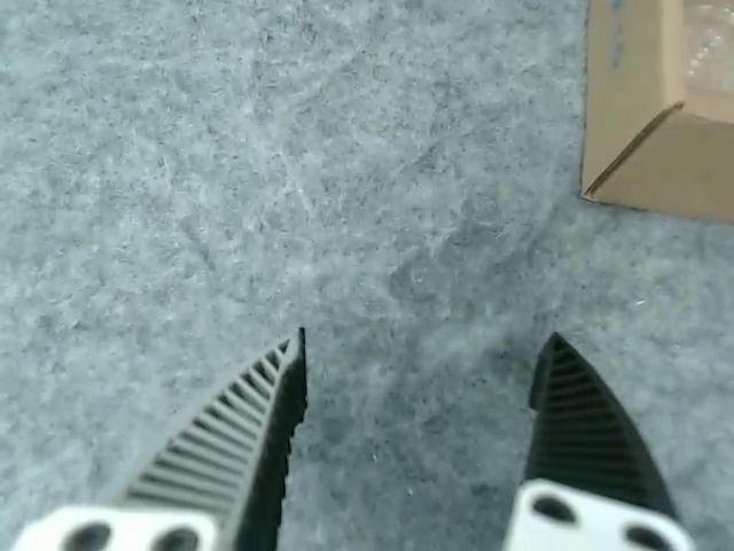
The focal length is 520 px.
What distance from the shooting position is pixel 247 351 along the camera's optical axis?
0.157 metres

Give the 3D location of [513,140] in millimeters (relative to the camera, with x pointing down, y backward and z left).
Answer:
(-48, -178, -50)

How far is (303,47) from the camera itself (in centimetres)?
19.1

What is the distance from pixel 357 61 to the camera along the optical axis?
18.9 cm

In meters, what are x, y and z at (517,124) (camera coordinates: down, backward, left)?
(-0.054, -0.180, -0.052)

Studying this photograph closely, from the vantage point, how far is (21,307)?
0.165 m

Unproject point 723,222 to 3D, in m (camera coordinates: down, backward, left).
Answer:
(-0.019, -0.167, -0.114)

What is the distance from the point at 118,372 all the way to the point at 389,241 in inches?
3.64

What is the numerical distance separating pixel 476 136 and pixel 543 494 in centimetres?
13.0

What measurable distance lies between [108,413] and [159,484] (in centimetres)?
8.2

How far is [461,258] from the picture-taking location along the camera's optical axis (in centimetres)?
16.5

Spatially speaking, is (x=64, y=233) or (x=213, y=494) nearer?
(x=213, y=494)

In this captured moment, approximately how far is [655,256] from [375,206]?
0.090 meters

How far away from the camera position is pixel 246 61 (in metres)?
0.190

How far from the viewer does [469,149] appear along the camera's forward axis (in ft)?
0.582

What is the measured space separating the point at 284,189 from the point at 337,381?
66mm

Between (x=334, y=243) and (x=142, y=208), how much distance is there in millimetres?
65

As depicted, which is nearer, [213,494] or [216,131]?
[213,494]

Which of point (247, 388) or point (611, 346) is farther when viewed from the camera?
point (611, 346)

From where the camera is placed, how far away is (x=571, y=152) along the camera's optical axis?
6.94 inches

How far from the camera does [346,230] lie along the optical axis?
0.169 meters
